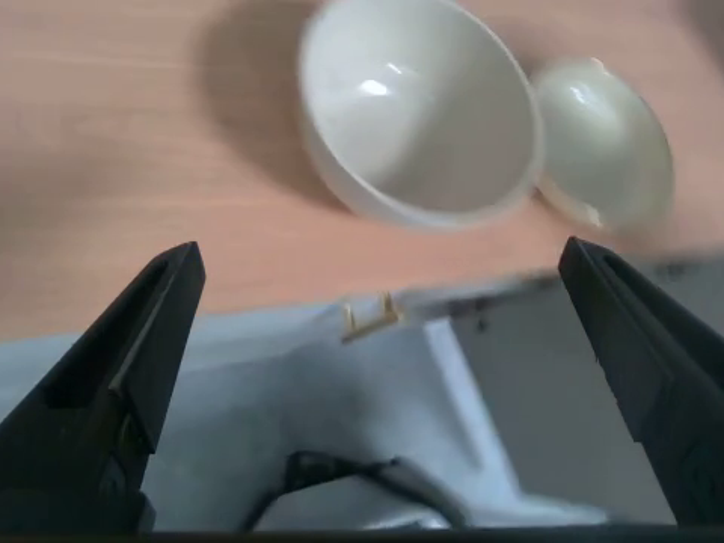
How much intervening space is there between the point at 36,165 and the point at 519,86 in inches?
10.28

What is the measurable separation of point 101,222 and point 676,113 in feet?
1.663

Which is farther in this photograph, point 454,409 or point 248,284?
point 454,409

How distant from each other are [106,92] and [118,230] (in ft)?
0.262

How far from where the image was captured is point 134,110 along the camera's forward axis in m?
0.261

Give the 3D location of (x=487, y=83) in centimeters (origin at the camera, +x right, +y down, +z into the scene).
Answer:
(7.6, -11.3, 29.8)

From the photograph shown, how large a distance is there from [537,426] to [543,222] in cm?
62.7

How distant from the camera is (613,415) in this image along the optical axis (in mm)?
725

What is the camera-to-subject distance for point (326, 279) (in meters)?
0.272

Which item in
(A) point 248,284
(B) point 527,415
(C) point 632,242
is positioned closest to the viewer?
(A) point 248,284

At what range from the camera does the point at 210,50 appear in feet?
0.959

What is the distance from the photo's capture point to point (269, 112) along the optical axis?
29.4 centimetres

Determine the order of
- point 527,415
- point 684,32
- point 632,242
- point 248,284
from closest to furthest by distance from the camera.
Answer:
point 248,284 < point 632,242 < point 684,32 < point 527,415

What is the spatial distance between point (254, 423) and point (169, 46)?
32.13 inches

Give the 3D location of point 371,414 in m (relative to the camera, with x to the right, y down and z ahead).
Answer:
(0.020, 0.307, 1.054)

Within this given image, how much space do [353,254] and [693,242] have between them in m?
0.314

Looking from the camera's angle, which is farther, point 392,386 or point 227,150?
point 392,386

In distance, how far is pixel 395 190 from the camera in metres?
0.307

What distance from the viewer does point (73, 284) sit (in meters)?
0.220

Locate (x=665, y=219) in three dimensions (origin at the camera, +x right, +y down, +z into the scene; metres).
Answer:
(0.253, -0.043, 0.413)

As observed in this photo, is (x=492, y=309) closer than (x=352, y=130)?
No

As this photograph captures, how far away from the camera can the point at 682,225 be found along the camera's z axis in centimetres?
42.0

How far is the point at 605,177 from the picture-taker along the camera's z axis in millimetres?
398
